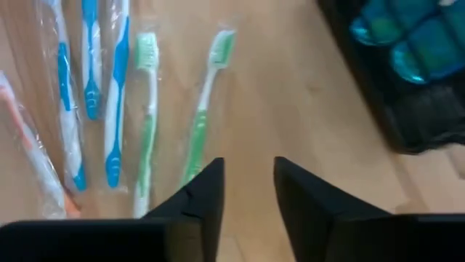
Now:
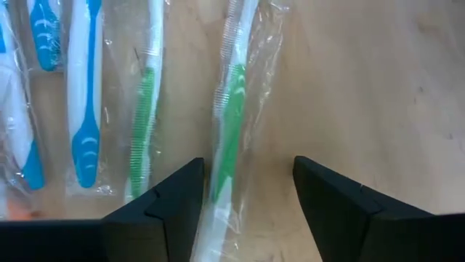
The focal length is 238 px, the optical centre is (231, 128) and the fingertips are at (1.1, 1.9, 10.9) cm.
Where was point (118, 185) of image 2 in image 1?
[131, 186]
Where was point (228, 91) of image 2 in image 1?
[195, 125]
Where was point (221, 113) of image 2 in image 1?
[190, 138]
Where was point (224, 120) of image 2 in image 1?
[192, 143]
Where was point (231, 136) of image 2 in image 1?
[196, 151]
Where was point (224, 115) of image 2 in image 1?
[192, 140]
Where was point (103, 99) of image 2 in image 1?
[123, 135]
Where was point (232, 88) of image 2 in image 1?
[197, 123]
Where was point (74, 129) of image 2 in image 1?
[107, 153]
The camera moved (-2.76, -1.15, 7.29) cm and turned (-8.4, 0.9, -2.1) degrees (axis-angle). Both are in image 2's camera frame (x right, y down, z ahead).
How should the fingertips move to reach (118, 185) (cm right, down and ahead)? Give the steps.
In image 1: (131, 186)
Lens distortion: small
Without the rotation = (131, 186) rotated by (8.4, -0.9, 2.1) degrees = (128, 147)
Shift in y = 147 - 185 = -38 px
Pixels from centre = 147 - 128 = 19 px
Depth = (focal length * move down - pixels from centre * move ahead) / shift = (238 * (-1.15) - 19 * 7.29) / (-38) = (-273.7 - 138.51) / (-38) = -412.21 / (-38) = 10.8 cm
Right of the camera = (x - centre x) * depth / focal length = (118 - 231) * 10.8 / 238 = -5.1 cm
Down from the camera = (y - centre y) * depth / focal length = (185 - 128) * 10.8 / 238 = 2.6 cm
From the fingertips = (right, down, depth) - fingertips = (-5.1, 2.6, 10.8) - (1.1, 1.9, 10.9) = (-6.2, 0.7, -0.1) cm
Between the fingers? no
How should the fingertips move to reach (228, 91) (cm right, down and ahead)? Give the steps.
In image 1: (195, 125)
Lens distortion: small
Without the rotation = (195, 125) rotated by (8.4, -0.9, 2.1) degrees = (191, 88)
Shift in x = 191 - 228 = -37 px
Pixels from centre = 191 - 231 = -40 px
Depth = (focal length * move right - pixels from centre * move ahead) / shift = (238 * (-2.76) - (-40) * 7.29) / (-37) = (-656.88 - (-291.6)) / (-37) = -365.28 / (-37) = 9.9 cm
Right of the camera = (x - centre x) * depth / focal length = (228 - 231) * 9.9 / 238 = -0.1 cm
Down from the camera = (y - centre y) * depth / focal length = (91 - 128) * 9.9 / 238 = -1.5 cm
From the fingertips = (right, down, depth) - fingertips = (-0.1, -1.5, 9.9) - (1.1, 1.9, 10.9) = (-1.2, -3.4, -1.0) cm
Between the fingers? no
